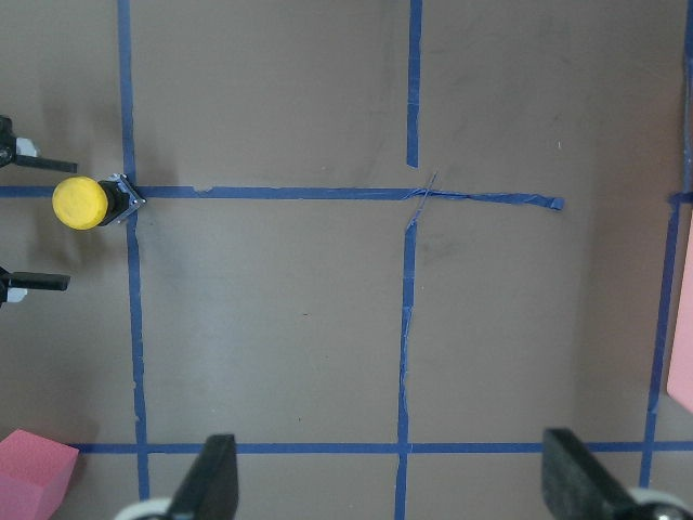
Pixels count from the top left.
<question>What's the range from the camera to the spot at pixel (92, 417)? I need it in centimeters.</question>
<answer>Around 46.2 cm</answer>
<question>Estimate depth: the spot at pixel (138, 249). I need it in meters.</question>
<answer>Around 0.439 m</answer>
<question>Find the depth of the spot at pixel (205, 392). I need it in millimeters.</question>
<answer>Around 461 mm</answer>
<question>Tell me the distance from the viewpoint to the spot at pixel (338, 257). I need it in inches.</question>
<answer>Around 17.5 in</answer>
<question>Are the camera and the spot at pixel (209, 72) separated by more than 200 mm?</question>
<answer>Yep</answer>
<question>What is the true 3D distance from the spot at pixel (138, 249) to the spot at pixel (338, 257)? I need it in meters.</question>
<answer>Around 0.175 m</answer>
